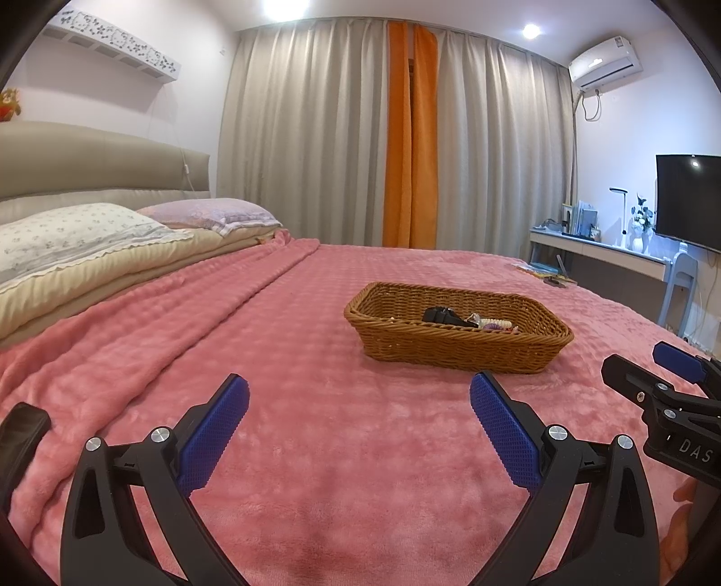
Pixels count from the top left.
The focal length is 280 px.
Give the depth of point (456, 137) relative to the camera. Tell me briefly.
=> The camera sees point (456, 137) at a depth of 6.0 feet.
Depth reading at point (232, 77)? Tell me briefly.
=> The camera sees point (232, 77) at a depth of 5.5 feet.
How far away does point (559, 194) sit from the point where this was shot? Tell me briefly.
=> Seen from the camera, point (559, 194) lies at a depth of 6.2 feet.
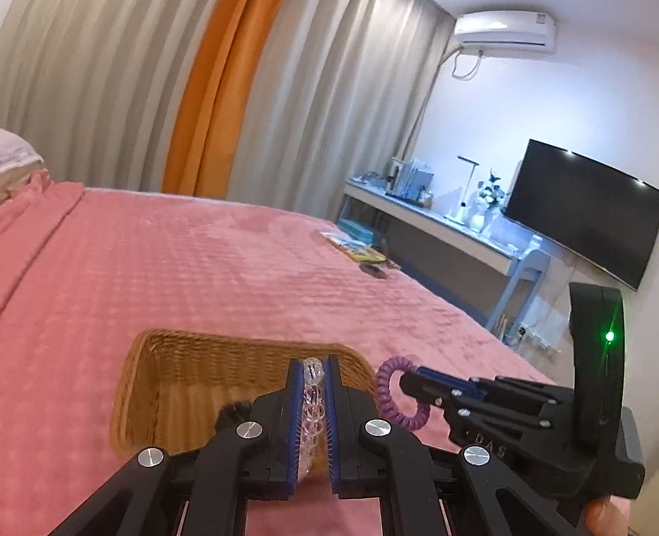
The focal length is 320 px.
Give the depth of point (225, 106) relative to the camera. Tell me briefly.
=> The camera sees point (225, 106) at a depth of 5.4 feet.
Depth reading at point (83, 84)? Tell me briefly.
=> The camera sees point (83, 84) at a depth of 3.7 feet.
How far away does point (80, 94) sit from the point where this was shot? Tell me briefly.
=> Seen from the camera, point (80, 94) lies at a depth of 3.8 feet.
